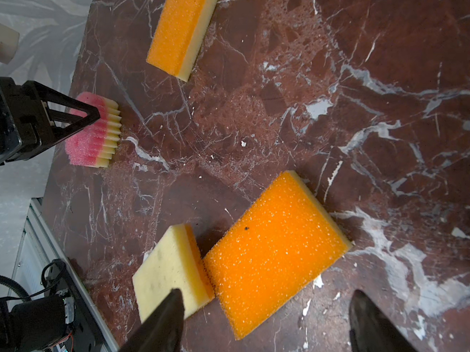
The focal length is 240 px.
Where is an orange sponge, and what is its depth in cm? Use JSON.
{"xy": [285, 241], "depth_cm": 17.8}
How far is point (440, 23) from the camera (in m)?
0.16
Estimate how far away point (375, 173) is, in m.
0.17
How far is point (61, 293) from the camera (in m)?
0.38
